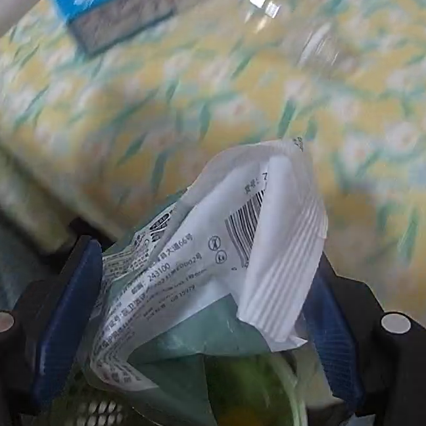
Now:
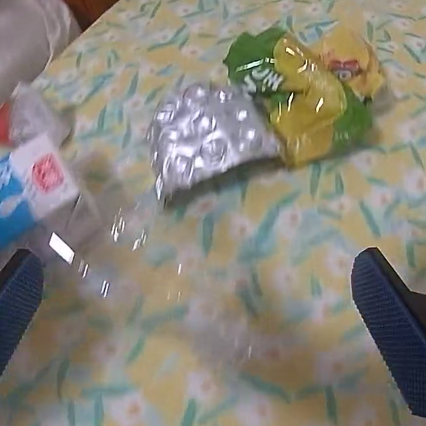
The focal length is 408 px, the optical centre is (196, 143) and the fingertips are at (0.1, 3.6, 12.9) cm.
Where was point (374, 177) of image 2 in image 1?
out of view
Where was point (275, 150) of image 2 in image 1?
out of view
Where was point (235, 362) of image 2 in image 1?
[324, 73]
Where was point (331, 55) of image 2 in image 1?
out of view
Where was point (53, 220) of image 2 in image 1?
out of view
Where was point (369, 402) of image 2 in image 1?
out of view
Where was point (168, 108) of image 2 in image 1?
out of view
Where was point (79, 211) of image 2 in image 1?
out of view
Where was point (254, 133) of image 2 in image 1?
out of view
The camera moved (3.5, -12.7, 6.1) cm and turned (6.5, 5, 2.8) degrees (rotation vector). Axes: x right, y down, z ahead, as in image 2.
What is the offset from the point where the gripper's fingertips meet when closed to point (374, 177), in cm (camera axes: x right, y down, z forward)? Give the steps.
Same point in image 1: out of view, so can't triangulate
Depth ≈ 23.3 cm
Right of the camera ≈ 11.0 cm
Down from the camera ≈ 2.1 cm
From the fingertips = (right, down, depth) - fingertips = (11.0, 2.1, 23.3) - (0.1, 3.6, 12.9) = (10.9, -1.5, 10.4) cm
Would closing now pinch that exact spot? no
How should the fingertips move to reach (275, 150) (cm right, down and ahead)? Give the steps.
Same point in image 1: out of view, so can't triangulate
Depth ≈ 23.2 cm
Right of the camera = (x - centre x) · depth / focal length = (275 - 196) · 23.2 / 408 = 4.5 cm
Down from the camera = (y - centre y) · depth / focal length = (150 - 143) · 23.2 / 408 = 0.4 cm
From the fingertips = (right, down, depth) - fingertips = (4.5, 0.4, 23.2) - (0.1, 3.6, 12.9) = (4.4, -3.2, 10.3) cm
Would closing now pinch that exact spot? no
